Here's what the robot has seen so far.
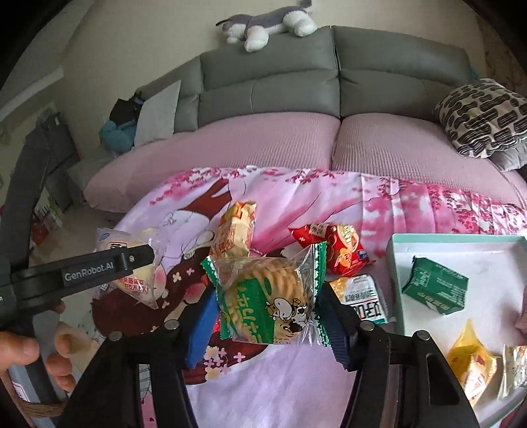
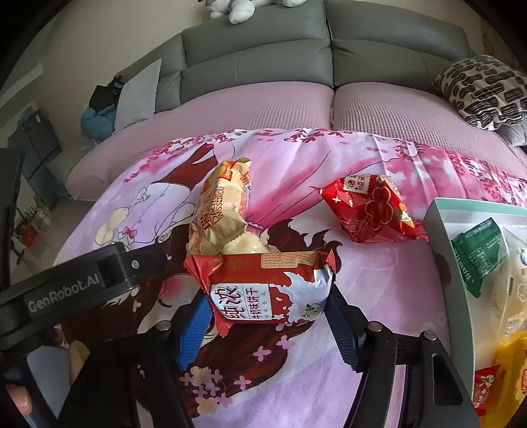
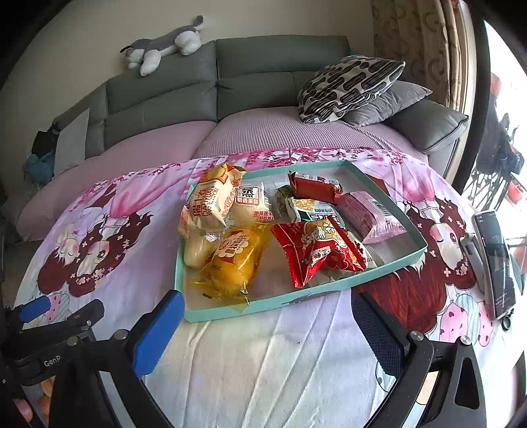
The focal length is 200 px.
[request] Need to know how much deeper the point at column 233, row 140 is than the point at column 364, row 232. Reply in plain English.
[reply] Roughly 32.3 centimeters farther from the camera.
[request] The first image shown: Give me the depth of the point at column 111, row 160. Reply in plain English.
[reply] 106.7 centimeters.
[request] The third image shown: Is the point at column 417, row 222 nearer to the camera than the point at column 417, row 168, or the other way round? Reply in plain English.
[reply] Looks like the point at column 417, row 222.
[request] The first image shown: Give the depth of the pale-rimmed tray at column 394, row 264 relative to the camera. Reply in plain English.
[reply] The pale-rimmed tray at column 394, row 264 sits about 16.9 centimeters away.
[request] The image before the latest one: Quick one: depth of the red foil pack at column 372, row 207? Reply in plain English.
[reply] Somewhere near 12.3 centimeters.
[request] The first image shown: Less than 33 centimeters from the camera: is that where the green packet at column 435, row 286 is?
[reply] yep
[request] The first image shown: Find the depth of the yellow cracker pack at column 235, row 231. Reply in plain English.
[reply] I'd say 22.1 centimeters.
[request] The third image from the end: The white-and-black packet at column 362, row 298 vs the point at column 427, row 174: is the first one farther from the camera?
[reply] nope
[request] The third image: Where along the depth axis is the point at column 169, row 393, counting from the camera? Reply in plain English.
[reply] Its depth is about 12.9 centimeters.
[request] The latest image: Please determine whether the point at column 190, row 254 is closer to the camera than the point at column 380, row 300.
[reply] nope
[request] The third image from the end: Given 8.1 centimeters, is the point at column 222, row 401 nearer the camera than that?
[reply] nope
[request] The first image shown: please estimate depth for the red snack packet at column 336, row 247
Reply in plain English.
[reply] 17.3 centimeters.
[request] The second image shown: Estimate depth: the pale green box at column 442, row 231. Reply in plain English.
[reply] I'd estimate 11.0 centimeters.
